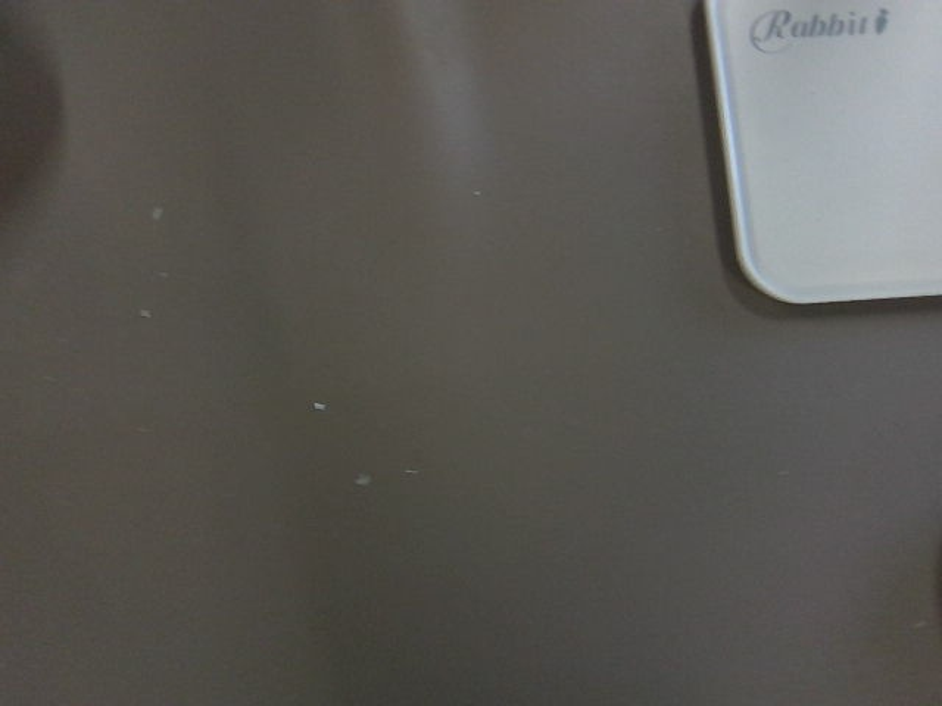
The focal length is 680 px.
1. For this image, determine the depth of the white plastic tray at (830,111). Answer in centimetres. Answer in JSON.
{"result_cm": 40.4}
